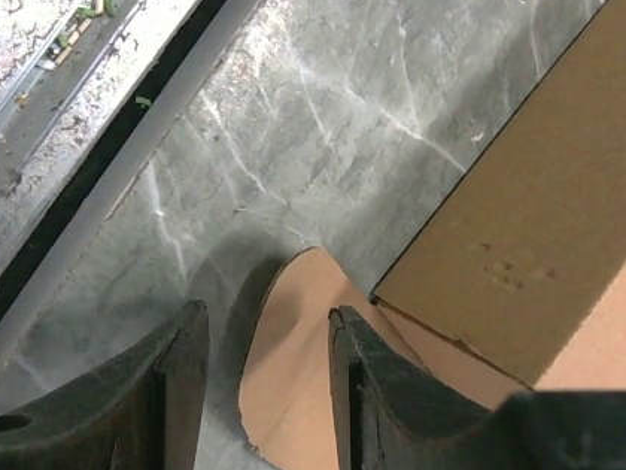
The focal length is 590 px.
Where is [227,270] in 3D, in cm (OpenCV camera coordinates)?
(-2.3, 1.0, 15.7)

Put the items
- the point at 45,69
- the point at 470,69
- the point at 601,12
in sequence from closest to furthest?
the point at 45,69
the point at 470,69
the point at 601,12

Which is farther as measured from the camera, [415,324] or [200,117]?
[415,324]

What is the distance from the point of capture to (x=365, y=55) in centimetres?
16.1

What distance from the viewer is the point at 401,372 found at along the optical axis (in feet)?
0.315

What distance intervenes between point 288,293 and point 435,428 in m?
0.093

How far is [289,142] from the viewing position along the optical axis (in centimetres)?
15.5

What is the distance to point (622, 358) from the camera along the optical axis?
0.163m

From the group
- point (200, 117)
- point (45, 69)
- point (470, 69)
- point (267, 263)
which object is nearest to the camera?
point (45, 69)

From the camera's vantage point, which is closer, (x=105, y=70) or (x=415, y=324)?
(x=105, y=70)

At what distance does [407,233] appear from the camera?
19.1 centimetres

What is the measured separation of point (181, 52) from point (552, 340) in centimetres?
11.3

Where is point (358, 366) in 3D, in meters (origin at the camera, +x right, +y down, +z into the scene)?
(0.008, 0.022, 0.099)

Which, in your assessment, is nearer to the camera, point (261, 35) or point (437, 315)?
point (261, 35)

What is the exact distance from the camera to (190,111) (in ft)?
0.449

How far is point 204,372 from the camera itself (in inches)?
5.63

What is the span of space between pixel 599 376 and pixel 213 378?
0.346 feet

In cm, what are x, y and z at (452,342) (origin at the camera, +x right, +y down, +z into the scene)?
(3.9, 3.0, 16.4)

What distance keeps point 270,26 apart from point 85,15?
0.044m

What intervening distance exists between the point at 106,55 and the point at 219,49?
27 millimetres

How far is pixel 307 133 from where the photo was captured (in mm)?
158

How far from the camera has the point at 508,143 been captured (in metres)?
0.194

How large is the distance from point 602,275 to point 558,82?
7.9cm
